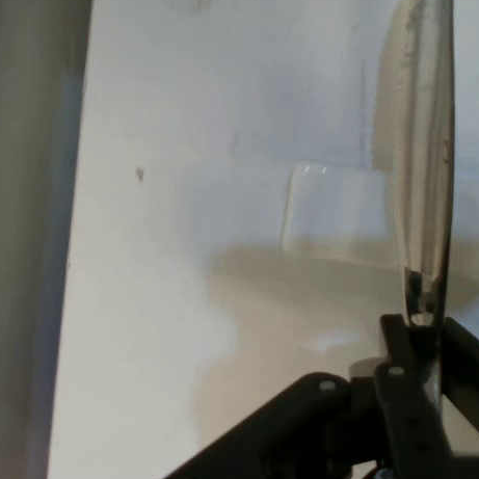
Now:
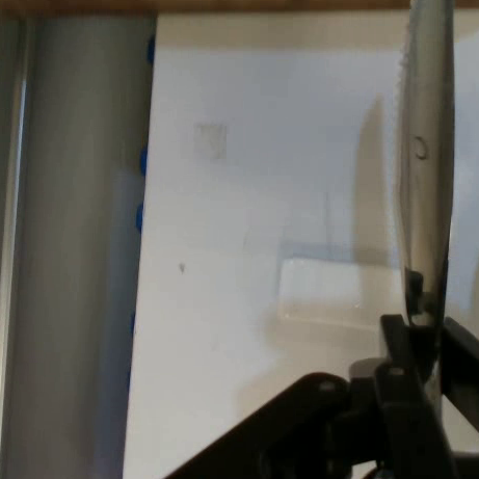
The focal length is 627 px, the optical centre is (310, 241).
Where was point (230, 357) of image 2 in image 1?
[207, 309]
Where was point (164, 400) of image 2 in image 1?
[110, 366]
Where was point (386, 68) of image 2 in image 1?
out of view
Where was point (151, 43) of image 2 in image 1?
out of view
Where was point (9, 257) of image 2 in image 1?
out of view
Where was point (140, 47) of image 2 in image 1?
out of view
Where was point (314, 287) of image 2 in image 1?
[338, 209]
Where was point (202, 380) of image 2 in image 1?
[165, 340]
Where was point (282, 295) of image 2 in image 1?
[288, 221]
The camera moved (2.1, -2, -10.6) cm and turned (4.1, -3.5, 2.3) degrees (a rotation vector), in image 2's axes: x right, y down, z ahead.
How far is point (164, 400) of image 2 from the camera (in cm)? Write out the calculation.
In image 1: (110, 366)
Lens distortion: small
Without the rotation = (110, 366) rotated by (-4.1, 3.5, -2.3) degrees = (154, 418)
Disparity in y = 418 - 400 = 18 px
Pixels from centre = 418 - 241 = 177 px
Depth = (focal length * move down - pixels from centre * move ahead) / disparity = (627 * (-2) - 177 * (-10.6)) / 18 = (-1254 - (-1876.2)) / 18 = 622.2 / 18 = 34.6 cm
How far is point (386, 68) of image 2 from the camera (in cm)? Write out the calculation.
In image 1: out of view, so can't triangulate
Estimated depth ~ 31.3 cm
